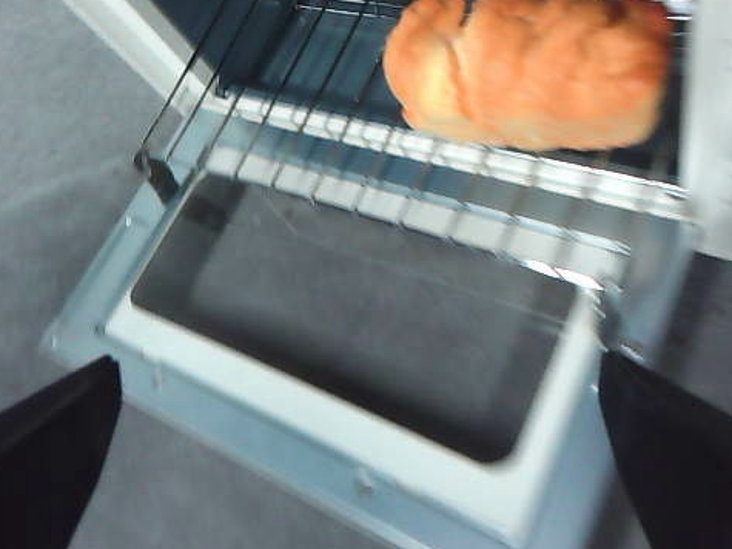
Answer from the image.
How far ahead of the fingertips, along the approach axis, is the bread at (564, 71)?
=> ~130 millimeters.
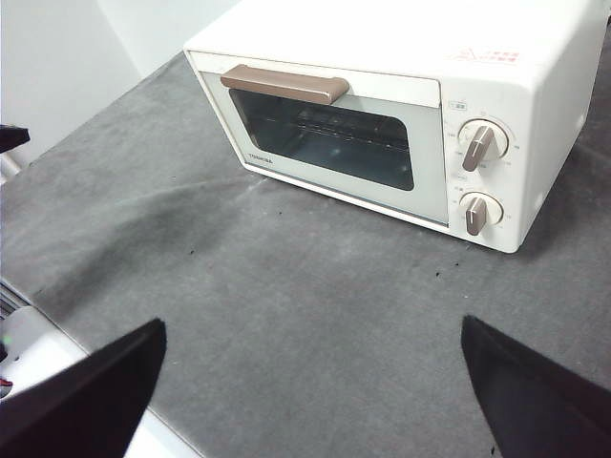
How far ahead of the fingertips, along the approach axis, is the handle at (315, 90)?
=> ~267 millimeters.
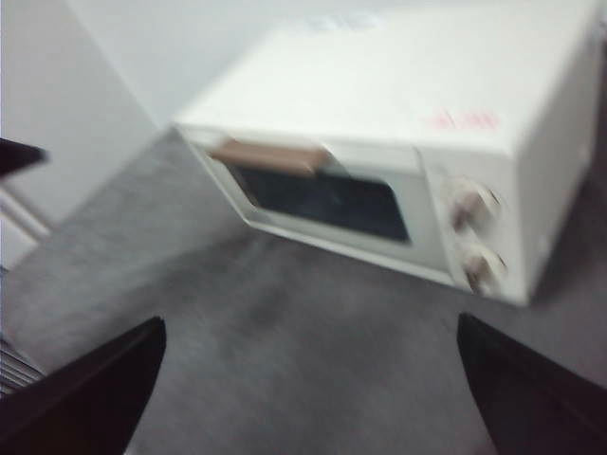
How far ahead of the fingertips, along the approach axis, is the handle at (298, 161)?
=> ~233 millimeters.
